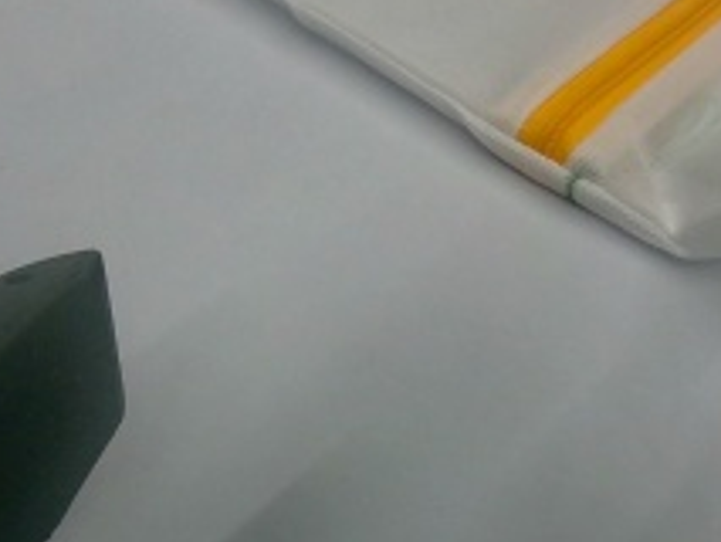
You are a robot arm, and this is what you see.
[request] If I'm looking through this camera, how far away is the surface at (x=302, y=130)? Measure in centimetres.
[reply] roughly 17.5 centimetres
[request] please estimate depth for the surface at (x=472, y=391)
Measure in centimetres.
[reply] roughly 13.0 centimetres
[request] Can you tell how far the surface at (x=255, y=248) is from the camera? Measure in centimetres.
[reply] roughly 15.3 centimetres
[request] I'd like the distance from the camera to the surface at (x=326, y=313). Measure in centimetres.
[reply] roughly 14.2 centimetres
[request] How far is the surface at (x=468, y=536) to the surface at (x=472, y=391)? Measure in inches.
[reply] roughly 1.0 inches
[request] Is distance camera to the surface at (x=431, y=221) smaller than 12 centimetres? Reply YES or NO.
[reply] NO
